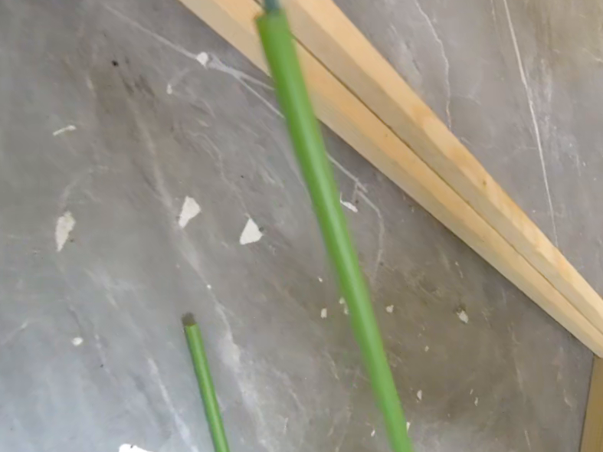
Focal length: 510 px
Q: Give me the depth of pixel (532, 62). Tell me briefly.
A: About 380 mm.
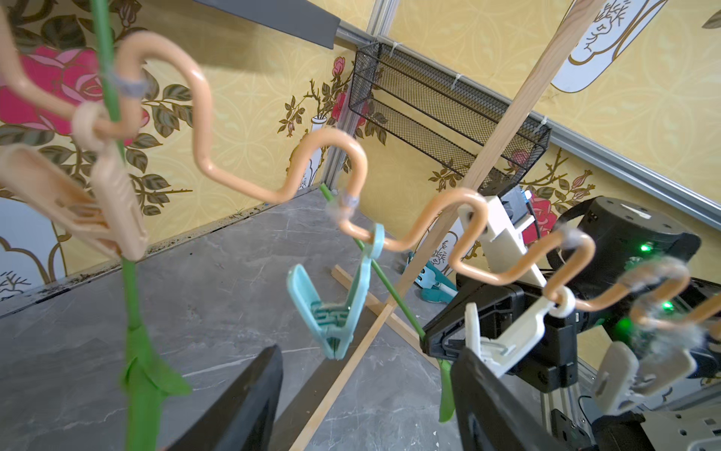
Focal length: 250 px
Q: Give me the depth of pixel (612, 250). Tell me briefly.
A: About 203 mm.
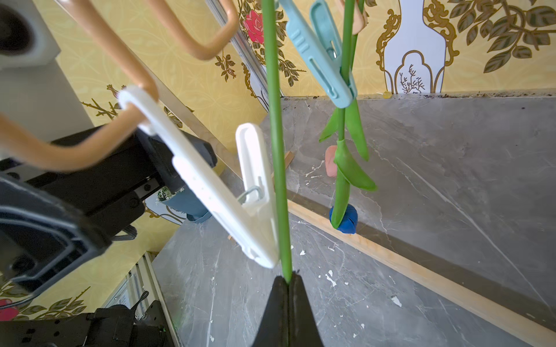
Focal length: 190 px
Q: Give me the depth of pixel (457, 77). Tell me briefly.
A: About 427 mm.
